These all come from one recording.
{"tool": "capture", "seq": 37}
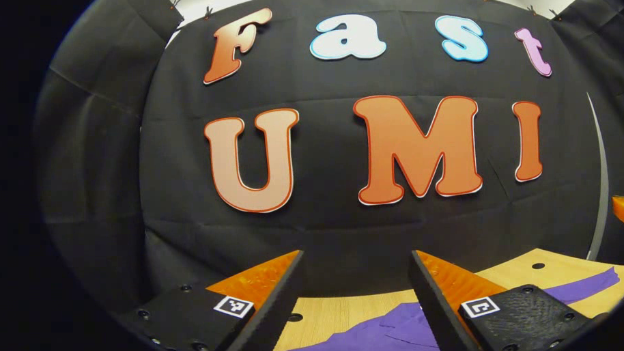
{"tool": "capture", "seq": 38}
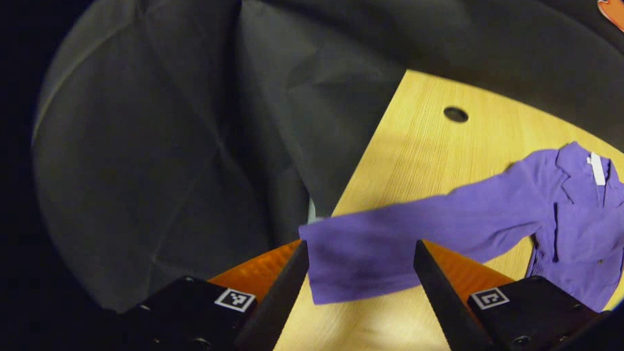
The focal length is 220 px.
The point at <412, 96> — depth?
43.3 centimeters

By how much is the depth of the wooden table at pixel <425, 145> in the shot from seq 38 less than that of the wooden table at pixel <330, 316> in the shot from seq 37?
22.2 centimeters

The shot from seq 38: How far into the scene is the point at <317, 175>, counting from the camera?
81.2 centimeters

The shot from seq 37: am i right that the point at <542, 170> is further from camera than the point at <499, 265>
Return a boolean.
False

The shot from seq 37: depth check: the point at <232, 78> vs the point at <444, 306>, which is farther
The point at <232, 78>

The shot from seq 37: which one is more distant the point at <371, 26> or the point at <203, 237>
The point at <203, 237>

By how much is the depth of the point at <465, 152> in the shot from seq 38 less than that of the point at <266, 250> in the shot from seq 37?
33.0 centimeters

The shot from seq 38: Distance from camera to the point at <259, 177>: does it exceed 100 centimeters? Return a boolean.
False

